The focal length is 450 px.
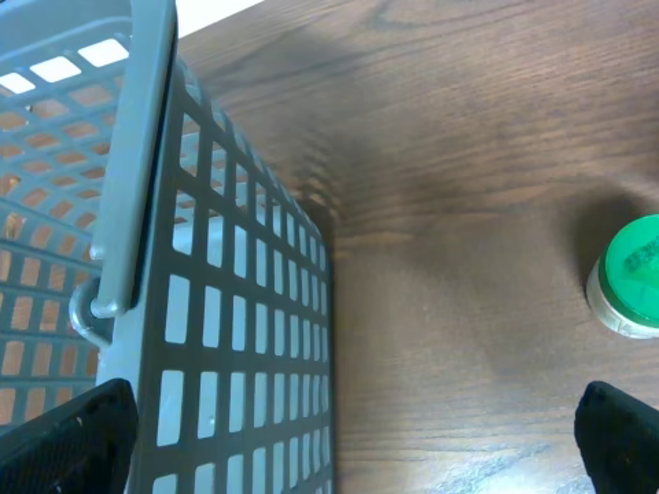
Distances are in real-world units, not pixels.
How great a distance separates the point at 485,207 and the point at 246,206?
8.78 inches

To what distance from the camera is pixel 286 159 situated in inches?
18.46

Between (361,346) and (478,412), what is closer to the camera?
(478,412)

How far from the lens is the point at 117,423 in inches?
3.62

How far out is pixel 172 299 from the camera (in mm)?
175

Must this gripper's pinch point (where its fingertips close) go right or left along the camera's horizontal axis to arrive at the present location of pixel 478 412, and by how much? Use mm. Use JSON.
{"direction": "right", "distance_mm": 109}

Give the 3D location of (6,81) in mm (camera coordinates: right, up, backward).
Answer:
(-183, 94, -263)

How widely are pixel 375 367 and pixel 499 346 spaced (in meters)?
0.102

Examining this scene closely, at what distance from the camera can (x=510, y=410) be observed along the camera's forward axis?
12.84 inches

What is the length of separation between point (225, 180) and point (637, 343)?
11.95 inches

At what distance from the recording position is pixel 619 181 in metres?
0.340

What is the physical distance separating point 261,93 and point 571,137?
1.070ft

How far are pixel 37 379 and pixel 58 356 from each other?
0.084 ft

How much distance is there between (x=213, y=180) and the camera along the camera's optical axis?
0.729 ft

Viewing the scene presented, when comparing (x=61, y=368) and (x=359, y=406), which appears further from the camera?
(x=61, y=368)

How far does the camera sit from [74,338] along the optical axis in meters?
0.414

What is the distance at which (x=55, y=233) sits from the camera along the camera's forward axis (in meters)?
0.403

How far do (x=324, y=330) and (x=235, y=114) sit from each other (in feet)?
0.948

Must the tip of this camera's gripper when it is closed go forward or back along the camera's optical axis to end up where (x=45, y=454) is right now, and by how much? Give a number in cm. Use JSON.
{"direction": "back", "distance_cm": 2.2}

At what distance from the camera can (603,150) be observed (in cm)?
35.1

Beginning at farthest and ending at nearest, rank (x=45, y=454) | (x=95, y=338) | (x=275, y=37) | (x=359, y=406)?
(x=275, y=37)
(x=359, y=406)
(x=95, y=338)
(x=45, y=454)

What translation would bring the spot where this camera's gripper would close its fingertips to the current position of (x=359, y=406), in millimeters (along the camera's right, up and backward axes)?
(20, -99, -275)

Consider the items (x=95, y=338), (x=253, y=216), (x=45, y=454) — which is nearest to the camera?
(x=45, y=454)

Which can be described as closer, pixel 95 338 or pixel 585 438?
pixel 585 438

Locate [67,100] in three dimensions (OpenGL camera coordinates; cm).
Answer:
(-15.5, 8.7, -27.3)

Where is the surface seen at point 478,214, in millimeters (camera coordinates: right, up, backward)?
(128, 28, -376)

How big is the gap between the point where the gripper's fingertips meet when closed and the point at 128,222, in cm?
8.6
